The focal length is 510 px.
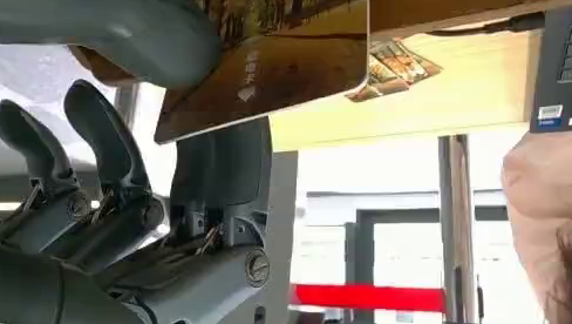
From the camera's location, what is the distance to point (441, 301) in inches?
39.48

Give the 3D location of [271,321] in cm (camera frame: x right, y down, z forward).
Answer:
(-2.9, 28.4, 91.7)

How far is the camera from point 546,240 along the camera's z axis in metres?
0.748

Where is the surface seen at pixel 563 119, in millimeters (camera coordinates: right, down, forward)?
(233, -37, 464)

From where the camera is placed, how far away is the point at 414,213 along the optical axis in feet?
10.986

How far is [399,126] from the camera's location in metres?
0.523

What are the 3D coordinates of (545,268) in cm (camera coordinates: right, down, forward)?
(34.9, 14.4, 74.2)

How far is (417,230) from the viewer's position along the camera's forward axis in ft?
11.222

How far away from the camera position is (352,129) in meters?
0.531

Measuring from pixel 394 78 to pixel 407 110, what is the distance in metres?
0.070

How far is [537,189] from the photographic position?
76.0 cm

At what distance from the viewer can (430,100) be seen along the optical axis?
1.528 ft

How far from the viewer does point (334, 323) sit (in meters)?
1.066
